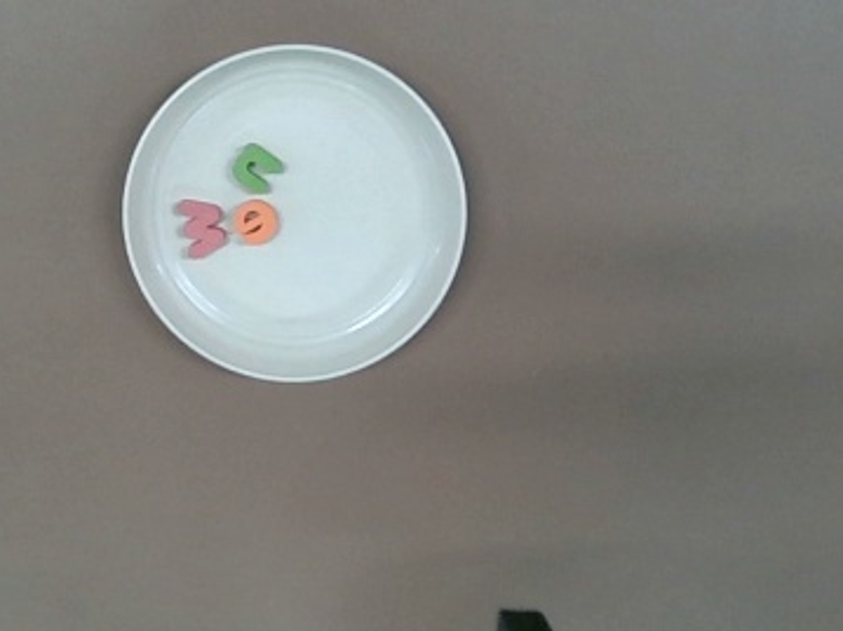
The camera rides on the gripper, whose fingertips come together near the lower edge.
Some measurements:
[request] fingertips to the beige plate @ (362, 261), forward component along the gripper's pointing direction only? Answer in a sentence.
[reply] The fingertips would draw level with the beige plate @ (362, 261) after a forward move of 398 mm.
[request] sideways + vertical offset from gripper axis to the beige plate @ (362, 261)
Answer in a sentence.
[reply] The in-plane displacement between the gripper axis and the beige plate @ (362, 261) amounts to 55 mm right and 37 mm up.
